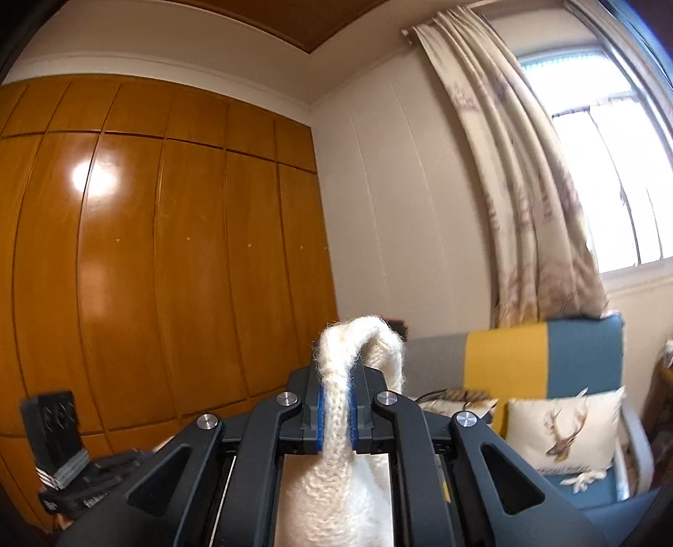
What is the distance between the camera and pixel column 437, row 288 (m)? 1.333 m
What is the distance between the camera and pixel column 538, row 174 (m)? 0.768 m
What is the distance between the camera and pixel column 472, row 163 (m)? 1.146 m
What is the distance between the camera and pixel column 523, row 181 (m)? 0.864 m
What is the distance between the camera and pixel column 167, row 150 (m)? 1.053 m
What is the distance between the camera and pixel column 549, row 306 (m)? 0.807 m
